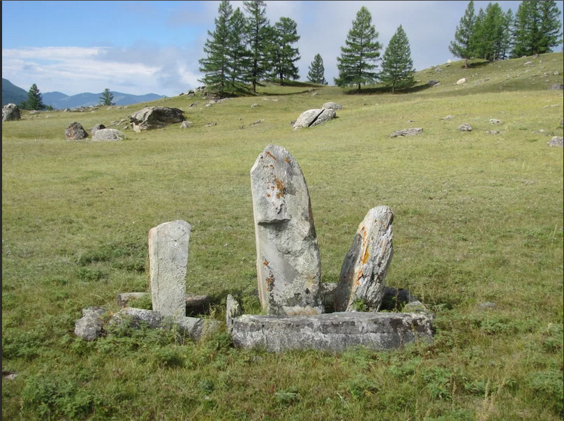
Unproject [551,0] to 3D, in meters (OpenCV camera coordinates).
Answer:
(42.49, -33.17, 69.25)

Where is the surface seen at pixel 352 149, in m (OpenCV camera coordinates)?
(4.77, -4.17, 29.80)

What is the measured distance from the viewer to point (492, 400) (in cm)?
495

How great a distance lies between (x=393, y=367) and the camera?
5.76 metres

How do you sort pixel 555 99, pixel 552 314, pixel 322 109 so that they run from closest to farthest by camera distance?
pixel 552 314
pixel 555 99
pixel 322 109

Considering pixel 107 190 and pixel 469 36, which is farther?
pixel 469 36

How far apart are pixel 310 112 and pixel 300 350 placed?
121ft

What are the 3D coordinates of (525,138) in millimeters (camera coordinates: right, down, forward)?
(14696, -4331, 26422)

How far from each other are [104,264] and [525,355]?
903cm

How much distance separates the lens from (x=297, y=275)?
761 centimetres

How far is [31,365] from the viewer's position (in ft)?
19.6

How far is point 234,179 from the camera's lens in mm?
22359

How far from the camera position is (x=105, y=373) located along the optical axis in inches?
228

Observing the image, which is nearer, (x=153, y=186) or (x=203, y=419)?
(x=203, y=419)

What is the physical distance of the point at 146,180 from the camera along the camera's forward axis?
22.6m

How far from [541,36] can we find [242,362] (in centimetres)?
9330

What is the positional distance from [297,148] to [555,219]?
64.5 ft

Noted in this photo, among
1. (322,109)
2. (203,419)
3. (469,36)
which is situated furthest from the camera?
(469,36)

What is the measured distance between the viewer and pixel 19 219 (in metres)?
14.7

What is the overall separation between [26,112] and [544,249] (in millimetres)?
67147

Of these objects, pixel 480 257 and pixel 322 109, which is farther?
pixel 322 109

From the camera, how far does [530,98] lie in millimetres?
36188

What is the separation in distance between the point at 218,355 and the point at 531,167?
20.7 m
